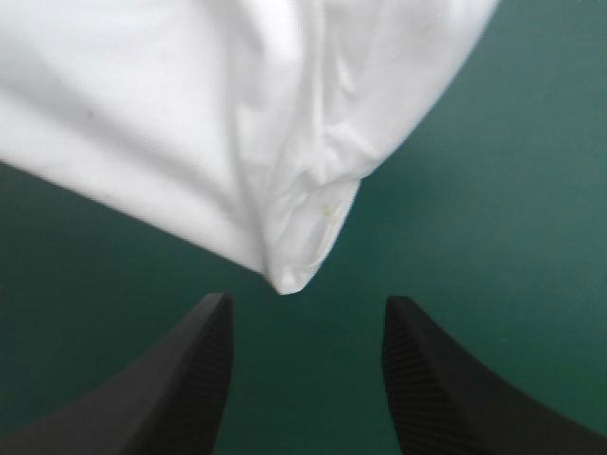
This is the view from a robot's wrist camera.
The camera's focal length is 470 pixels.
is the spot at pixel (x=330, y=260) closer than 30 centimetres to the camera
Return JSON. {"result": true}
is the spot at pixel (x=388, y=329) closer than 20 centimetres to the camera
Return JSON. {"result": true}
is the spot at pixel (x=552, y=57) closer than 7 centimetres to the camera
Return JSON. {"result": false}
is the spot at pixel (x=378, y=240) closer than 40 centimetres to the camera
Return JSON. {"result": true}
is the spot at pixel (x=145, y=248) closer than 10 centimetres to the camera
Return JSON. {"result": false}
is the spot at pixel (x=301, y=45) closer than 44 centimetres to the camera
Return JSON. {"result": true}
